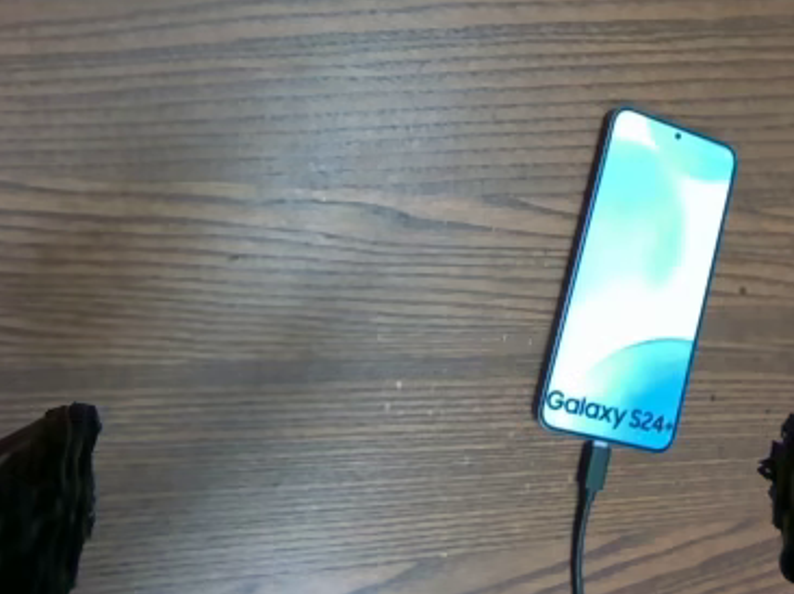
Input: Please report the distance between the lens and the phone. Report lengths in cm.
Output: About 33.9 centimetres.
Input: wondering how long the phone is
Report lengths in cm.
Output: About 15.6 centimetres.
